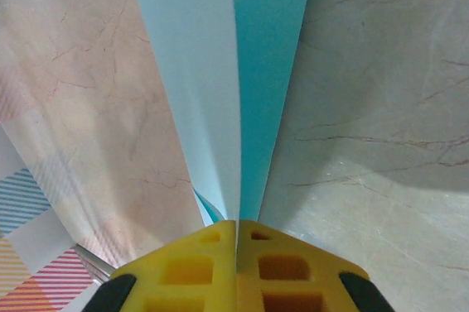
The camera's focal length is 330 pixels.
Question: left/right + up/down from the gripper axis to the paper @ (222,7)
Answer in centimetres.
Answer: Left: 0.4 centimetres; up: 5.9 centimetres.

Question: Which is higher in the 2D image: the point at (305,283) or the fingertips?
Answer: The fingertips.

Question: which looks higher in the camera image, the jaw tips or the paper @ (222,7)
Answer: The paper @ (222,7).

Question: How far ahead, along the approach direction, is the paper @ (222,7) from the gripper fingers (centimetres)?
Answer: Approx. 3.2 centimetres.

